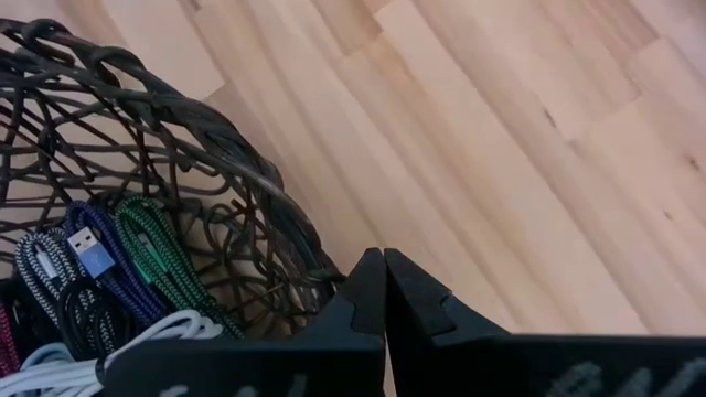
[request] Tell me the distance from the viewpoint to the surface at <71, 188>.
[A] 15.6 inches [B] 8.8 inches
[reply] B
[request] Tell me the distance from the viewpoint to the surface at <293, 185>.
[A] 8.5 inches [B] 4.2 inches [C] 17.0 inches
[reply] A
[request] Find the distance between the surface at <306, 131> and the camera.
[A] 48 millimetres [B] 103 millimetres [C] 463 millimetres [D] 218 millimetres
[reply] D
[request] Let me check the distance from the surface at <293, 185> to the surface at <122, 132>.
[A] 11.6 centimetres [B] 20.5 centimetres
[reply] A
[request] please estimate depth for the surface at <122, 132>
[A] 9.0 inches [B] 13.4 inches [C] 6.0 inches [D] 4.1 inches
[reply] A
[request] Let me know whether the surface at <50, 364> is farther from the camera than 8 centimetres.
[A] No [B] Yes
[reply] B
